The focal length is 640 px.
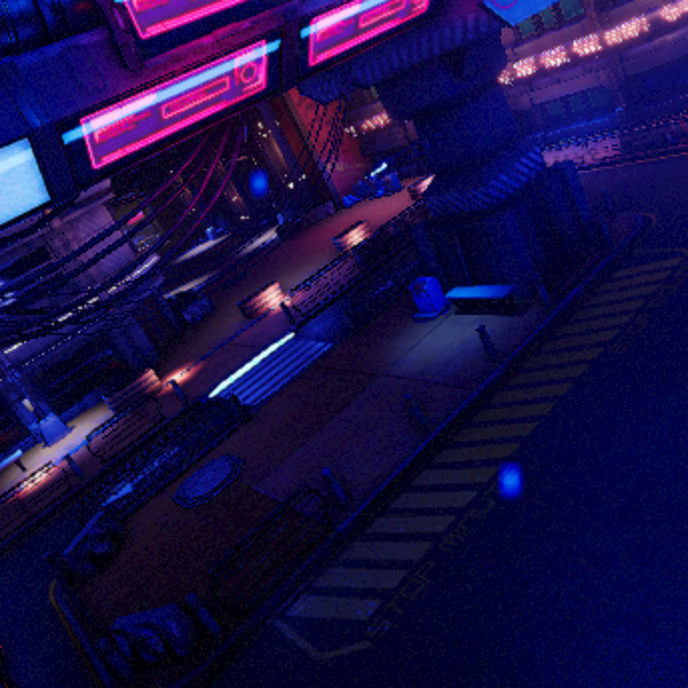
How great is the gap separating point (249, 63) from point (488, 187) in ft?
30.2

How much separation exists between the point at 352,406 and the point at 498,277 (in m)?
6.18

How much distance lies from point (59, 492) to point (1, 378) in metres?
7.40

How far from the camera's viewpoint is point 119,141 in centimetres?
1079

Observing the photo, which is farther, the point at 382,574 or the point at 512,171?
the point at 512,171

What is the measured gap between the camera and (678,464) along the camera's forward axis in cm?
1127

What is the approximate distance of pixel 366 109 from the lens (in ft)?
139

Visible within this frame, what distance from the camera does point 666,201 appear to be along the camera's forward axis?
69.1 feet

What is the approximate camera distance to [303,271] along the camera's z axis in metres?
34.1

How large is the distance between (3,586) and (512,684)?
15.8 metres

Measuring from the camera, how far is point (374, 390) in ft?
61.2

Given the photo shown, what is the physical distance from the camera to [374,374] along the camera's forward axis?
770 inches

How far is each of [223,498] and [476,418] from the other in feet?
23.0

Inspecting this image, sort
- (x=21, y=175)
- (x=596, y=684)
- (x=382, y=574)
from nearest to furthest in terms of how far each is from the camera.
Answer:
(x=596, y=684) < (x=21, y=175) < (x=382, y=574)

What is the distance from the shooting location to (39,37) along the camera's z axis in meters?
9.91

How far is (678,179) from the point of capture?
72.8 ft

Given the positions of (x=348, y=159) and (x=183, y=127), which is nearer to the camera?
(x=183, y=127)

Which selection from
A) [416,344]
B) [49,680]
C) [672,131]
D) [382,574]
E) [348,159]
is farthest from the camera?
[348,159]

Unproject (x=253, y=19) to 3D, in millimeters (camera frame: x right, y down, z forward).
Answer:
(-1537, -5672, 10904)

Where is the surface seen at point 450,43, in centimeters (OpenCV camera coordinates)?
(278, -781, 1604)

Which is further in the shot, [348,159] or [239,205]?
[239,205]

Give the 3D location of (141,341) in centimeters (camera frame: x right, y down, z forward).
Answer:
(-962, -23, 3123)

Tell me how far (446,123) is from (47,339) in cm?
1937
